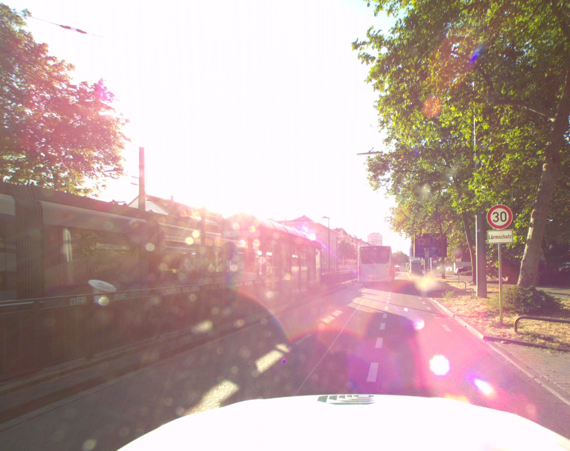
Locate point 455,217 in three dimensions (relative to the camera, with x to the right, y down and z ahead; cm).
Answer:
(1361, -66, 2573)

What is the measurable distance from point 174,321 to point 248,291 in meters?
3.42

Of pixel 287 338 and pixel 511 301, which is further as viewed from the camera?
pixel 511 301

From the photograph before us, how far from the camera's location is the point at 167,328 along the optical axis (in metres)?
6.94

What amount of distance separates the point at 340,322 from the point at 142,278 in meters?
5.67

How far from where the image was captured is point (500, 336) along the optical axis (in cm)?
628

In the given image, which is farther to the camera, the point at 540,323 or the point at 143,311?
the point at 540,323

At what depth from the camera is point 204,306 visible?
8.16m

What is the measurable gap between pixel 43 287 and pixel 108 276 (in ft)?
5.41

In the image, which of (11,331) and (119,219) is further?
(119,219)

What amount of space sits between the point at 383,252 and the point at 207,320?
18264 millimetres

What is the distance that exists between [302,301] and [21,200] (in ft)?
30.0

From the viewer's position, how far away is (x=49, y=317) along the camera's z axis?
4897 mm

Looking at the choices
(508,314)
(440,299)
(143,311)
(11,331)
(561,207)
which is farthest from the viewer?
(561,207)

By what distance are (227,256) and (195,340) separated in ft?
18.7

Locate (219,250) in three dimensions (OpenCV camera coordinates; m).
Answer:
(-2.47, 1.01, 14.35)

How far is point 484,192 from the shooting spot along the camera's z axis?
10661mm

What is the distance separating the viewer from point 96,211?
30.2 feet

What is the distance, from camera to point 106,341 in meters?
5.65

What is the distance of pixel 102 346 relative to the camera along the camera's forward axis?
5566 mm

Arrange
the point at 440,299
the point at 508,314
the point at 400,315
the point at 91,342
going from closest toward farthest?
the point at 91,342
the point at 508,314
the point at 400,315
the point at 440,299

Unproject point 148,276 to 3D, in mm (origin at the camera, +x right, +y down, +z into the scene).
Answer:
(-3761, 1479, 10573)

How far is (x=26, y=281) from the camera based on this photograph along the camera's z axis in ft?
24.5
